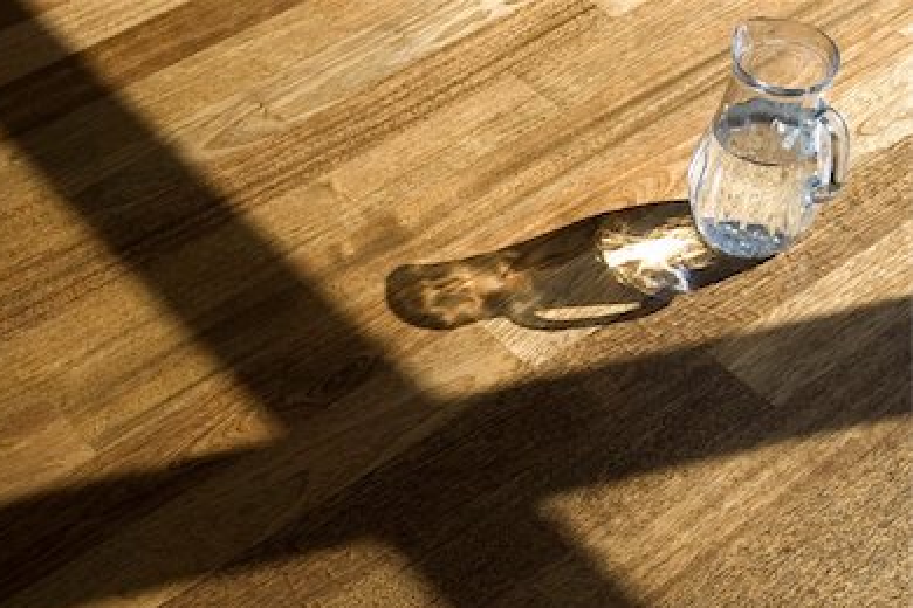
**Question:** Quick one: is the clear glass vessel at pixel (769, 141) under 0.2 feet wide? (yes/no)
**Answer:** no

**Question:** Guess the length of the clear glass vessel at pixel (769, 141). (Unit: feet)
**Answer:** 0.6

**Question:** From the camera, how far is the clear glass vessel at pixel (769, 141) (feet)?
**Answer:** 5.8

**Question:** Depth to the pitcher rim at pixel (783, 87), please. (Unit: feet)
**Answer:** 5.6

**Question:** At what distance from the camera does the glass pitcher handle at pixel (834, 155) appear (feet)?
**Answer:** 5.7

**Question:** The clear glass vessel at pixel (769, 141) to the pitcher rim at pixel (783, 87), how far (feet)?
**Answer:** 0.2

